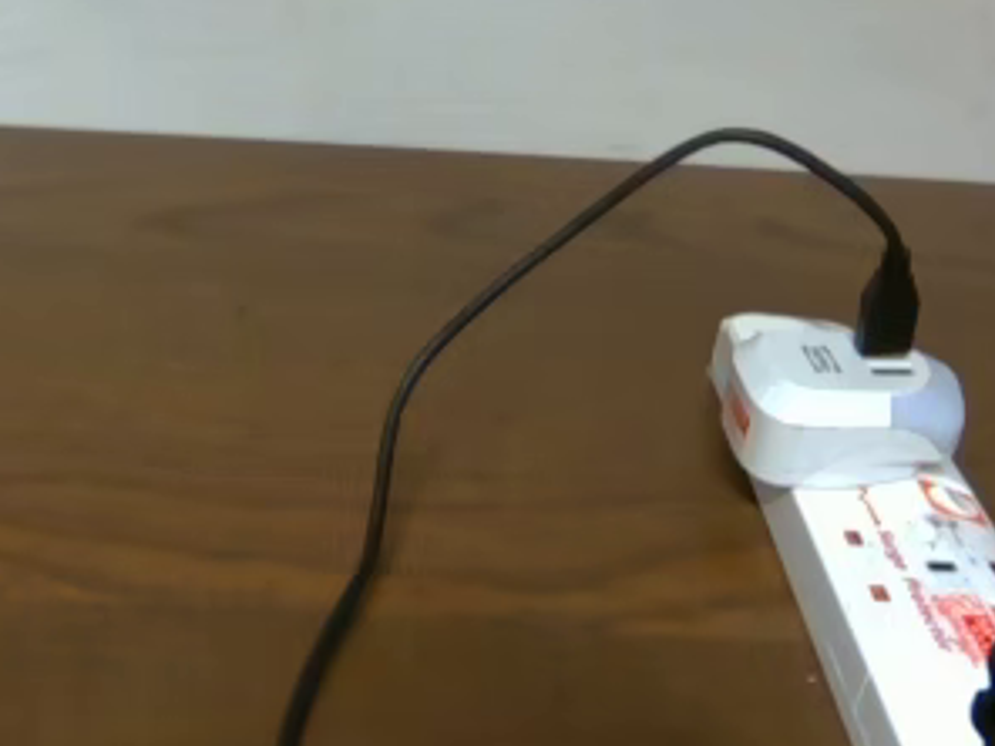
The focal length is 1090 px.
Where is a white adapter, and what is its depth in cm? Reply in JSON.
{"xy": [842, 421], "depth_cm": 34.0}
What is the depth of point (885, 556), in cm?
31.0
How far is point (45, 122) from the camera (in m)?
0.621
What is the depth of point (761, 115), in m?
0.606
